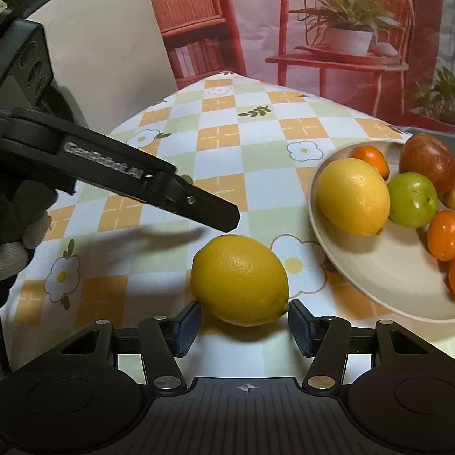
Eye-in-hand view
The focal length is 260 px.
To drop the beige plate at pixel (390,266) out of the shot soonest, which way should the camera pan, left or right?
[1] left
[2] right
1
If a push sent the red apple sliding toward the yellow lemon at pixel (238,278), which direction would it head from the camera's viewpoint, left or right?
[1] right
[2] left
2
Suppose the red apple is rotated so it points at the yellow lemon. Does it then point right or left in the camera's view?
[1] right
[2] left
2
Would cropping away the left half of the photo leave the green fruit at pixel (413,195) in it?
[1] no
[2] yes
2
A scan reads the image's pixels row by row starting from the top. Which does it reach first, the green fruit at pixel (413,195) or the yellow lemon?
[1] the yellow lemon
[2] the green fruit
2
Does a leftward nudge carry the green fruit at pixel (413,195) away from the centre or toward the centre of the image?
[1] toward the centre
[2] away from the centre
1
